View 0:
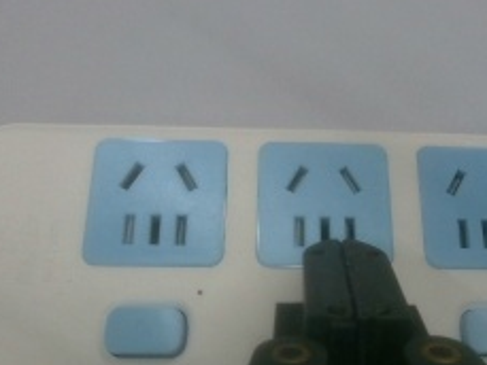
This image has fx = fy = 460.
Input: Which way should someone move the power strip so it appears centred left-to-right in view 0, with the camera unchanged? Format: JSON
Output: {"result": "right"}
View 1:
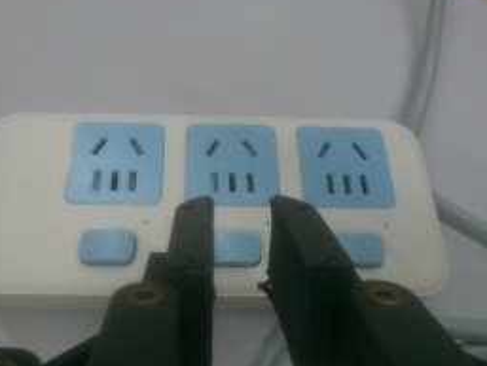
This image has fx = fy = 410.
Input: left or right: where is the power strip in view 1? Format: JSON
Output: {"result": "left"}
